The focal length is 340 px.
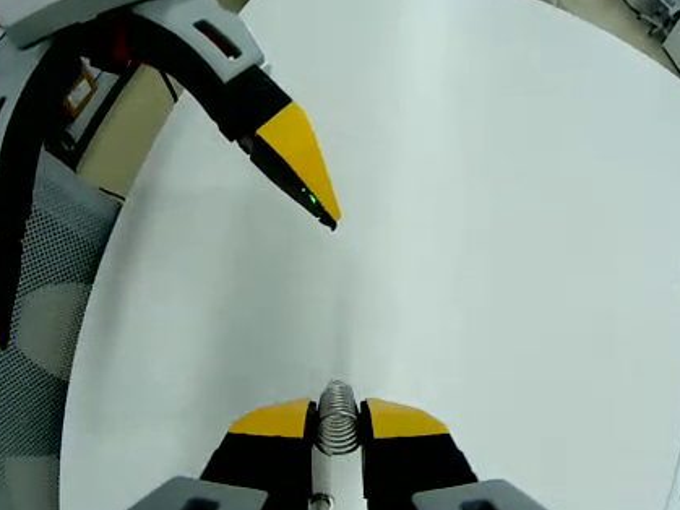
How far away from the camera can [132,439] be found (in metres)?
0.192

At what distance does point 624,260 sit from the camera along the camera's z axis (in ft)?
0.788

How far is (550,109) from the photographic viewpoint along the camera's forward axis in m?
0.299

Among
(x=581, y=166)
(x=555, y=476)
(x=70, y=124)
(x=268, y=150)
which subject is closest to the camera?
(x=268, y=150)

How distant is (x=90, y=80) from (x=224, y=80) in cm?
158.9

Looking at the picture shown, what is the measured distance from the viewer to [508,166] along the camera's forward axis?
0.886ft

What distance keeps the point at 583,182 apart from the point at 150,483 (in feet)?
1.488

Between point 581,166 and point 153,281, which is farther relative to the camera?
point 581,166

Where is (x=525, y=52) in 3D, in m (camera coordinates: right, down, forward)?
(0.237, -0.255, 0.333)

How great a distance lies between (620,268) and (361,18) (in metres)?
0.396

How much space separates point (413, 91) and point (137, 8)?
0.861 ft

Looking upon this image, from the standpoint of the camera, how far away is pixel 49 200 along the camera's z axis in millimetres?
204

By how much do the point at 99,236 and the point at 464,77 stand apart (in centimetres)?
39.5

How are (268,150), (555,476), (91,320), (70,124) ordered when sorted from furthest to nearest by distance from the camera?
(70,124) > (91,320) > (555,476) > (268,150)

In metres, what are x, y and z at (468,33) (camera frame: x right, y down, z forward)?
(0.161, -0.275, 0.340)

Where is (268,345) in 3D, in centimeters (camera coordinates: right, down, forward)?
(-4.8, 6.1, 22.0)

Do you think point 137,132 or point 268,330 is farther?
point 137,132

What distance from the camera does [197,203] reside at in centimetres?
25.5

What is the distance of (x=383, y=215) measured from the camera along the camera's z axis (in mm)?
253

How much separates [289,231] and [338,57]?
203 mm

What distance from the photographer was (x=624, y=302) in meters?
0.227

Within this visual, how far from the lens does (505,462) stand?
190mm

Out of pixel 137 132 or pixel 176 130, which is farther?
pixel 137 132
